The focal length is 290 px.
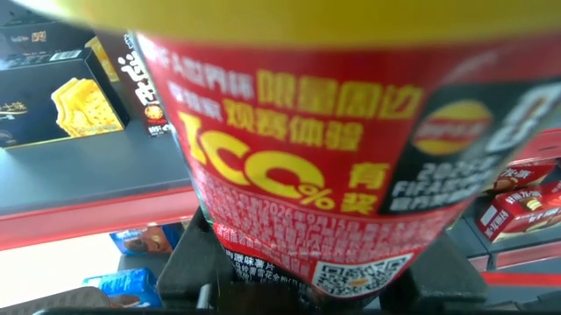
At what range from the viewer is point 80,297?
0.289 m

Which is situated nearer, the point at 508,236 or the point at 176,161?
the point at 176,161

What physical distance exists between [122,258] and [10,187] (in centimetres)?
43.0

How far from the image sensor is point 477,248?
0.654 meters

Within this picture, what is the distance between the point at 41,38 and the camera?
39.8cm

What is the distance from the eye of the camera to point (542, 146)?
33.7 cm

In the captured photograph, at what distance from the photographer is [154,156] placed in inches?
13.60

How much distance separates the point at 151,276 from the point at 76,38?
0.483 metres

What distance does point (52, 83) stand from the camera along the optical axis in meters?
0.328

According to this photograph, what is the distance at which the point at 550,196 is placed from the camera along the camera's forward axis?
604mm

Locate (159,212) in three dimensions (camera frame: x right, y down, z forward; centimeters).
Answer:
(-13.2, 5.6, 30.8)

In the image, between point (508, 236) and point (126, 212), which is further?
point (508, 236)

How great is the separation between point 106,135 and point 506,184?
816 mm

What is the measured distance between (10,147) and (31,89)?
0.099m

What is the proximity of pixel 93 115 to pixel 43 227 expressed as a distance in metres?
0.145

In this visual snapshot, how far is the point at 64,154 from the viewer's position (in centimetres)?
35.5

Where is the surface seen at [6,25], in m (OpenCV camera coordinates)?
(-0.381, -0.187, 0.390)

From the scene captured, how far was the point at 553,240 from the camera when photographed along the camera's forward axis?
64.7 centimetres

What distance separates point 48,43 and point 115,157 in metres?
0.214

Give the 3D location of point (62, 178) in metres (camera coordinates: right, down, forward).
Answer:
(-0.256, 0.020, 0.329)
